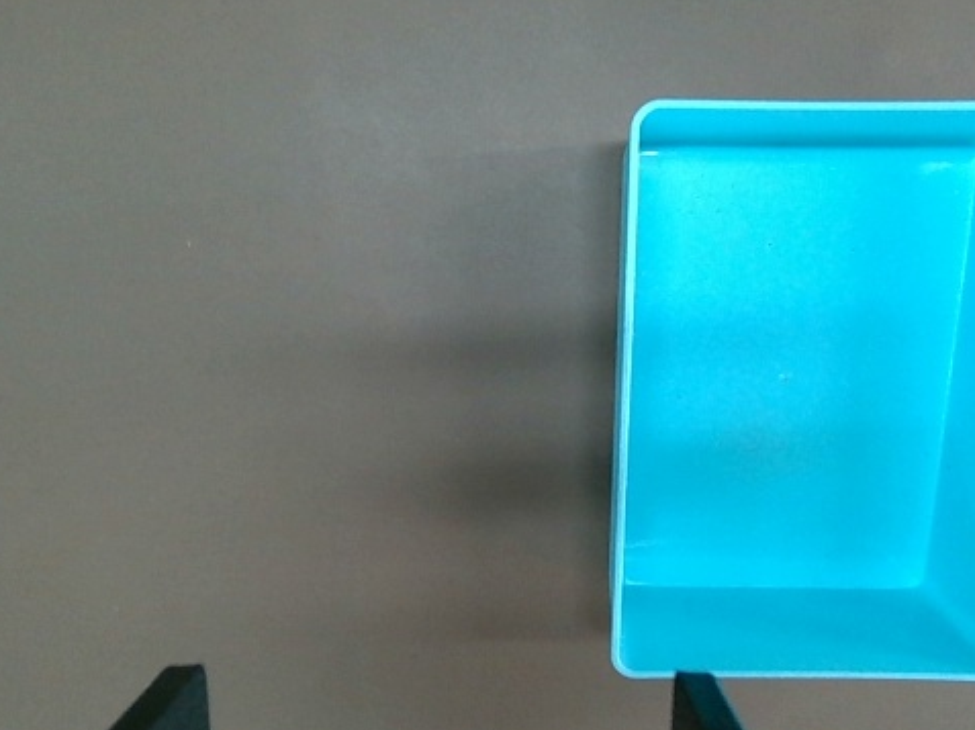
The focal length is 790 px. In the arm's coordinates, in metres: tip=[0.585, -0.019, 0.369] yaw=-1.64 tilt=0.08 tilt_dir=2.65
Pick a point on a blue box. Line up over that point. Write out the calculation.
Blue box: pixel (855, 279)
Going straight down, the gripper lands at: (497, 386)
Offset right in the picture ≈ 0.232 m
Offset up in the picture ≈ 0.069 m
Picture right, in the arm's axes = (cos(yaw), sin(yaw)) = (cos(-1.64), sin(-1.64)) = (-0.069, -0.998)
Picture up, in the arm's axes = (-sin(yaw), cos(yaw)) = (0.998, -0.069)
Move = offset right × picture right + offset up × picture up = 0.232 × (-0.069, -0.998) + 0.069 × (0.998, -0.069) = (0.053, -0.236) m
Goal = tip + move = (0.585, -0.019) + (0.053, -0.236) = (0.638, -0.255) m
Length of the move = √(0.053² + (-0.236)²) = 0.242 m
Lined up before the move (within 0.02 m)? 0.242 ≥ 0.02, so no
